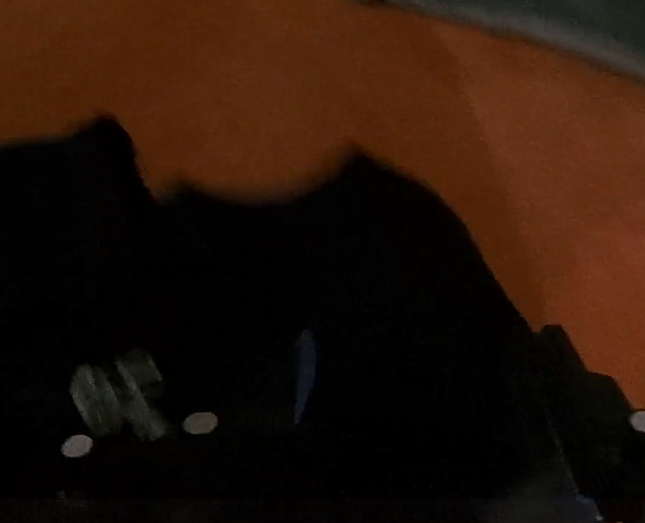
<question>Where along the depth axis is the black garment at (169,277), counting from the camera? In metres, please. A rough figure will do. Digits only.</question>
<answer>0.20</answer>
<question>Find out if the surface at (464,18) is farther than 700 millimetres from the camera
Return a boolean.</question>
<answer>false</answer>
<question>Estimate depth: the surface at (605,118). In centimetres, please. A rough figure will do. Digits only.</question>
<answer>23</answer>
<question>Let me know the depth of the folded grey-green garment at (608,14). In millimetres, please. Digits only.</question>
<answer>244</answer>
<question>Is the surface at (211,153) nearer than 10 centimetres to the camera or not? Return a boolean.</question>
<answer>false</answer>
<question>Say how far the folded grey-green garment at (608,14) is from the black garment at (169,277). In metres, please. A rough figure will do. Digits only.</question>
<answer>0.33</answer>
